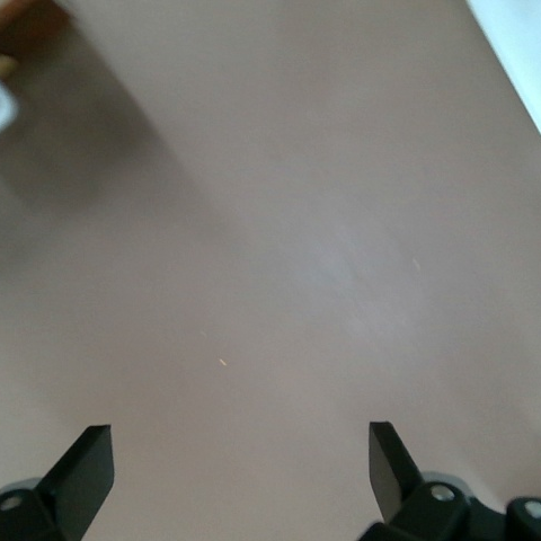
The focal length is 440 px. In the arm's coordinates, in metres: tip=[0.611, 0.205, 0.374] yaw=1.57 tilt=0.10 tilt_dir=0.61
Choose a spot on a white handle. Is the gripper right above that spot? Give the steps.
White handle: at (0, 115)
Going straight down, the gripper lands at: (239, 260)
Offset right in the picture ≈ -0.187 m
Offset up in the picture ≈ 0.148 m
Picture right, in the arm's axes = (cos(yaw), sin(yaw)) = (cos(1.57), sin(1.57)) = (0.001, 1.000)
Picture up, in the arm's axes = (-sin(yaw), cos(yaw)) = (-1.000, 0.001)
Move = offset right × picture right + offset up × picture up = -0.187 × (0.001, 1.000) + 0.148 × (-1.000, 0.001) = (-0.148, -0.187) m
Target = tip + move = (0.611, 0.205) + (-0.148, -0.187) = (0.463, 0.018) m
Distance to move = √((-0.148)² + (-0.187)²) = 0.238 m
Lined up (within 0.02 m)? 0.238 ≥ 0.02, so no
